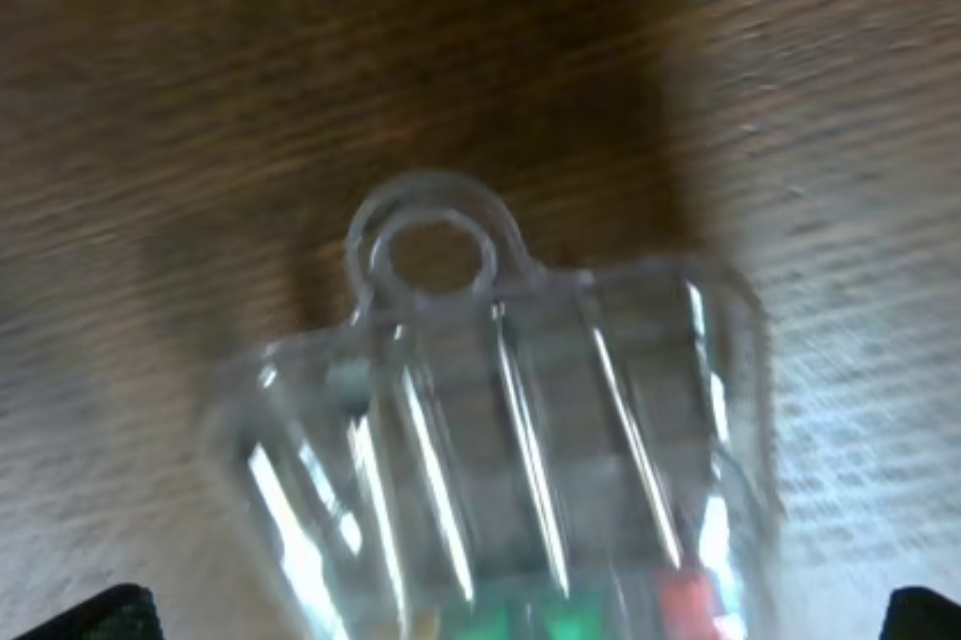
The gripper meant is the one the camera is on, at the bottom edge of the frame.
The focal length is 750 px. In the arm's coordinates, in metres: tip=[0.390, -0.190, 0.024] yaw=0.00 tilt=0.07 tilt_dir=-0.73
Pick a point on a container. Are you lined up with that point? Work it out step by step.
Container: at (489, 448)
Spot straight below the gripper: (507, 480)
Error right in the picture ≈ -0.002 m
Error up in the picture ≈ 0.006 m
Picture right, in the arm's axes = (cos(yaw), sin(yaw)) = (cos(0.00), sin(0.00)) = (1.000, 0.000)
Picture up, in the arm's axes = (-sin(yaw), cos(yaw)) = (0.000, 1.000)
Move = error right × picture right + error up × picture up = -0.002 × (1.000, 0.000) + 0.006 × (0.000, 1.000) = (-0.002, 0.006) m
New position = tip + move = (0.390, -0.190) + (-0.002, 0.006) = (0.388, -0.184) m
Length of the move = √((-0.002)² + 0.006²) = 0.006 m
Lined up (within 0.02 m)? 0.006 < 0.02, so yes
